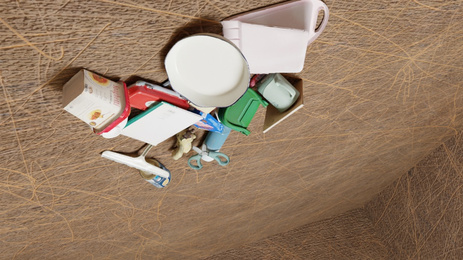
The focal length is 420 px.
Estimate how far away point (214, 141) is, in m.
1.36
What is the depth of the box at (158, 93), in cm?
109.7
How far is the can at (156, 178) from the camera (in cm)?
143.6
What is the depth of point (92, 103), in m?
0.90
